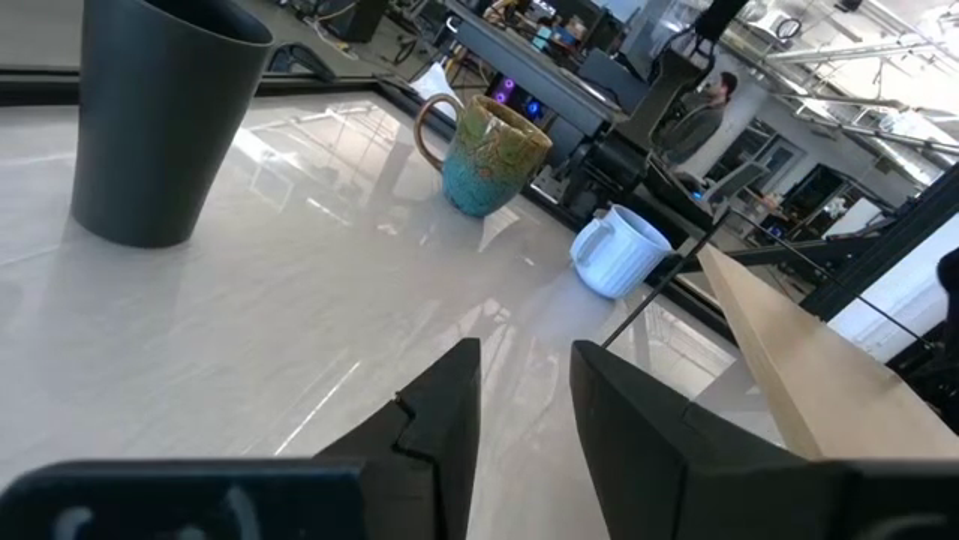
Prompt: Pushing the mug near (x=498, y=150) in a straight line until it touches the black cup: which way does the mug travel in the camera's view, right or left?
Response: left

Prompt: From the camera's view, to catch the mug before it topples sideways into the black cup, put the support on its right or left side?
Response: left

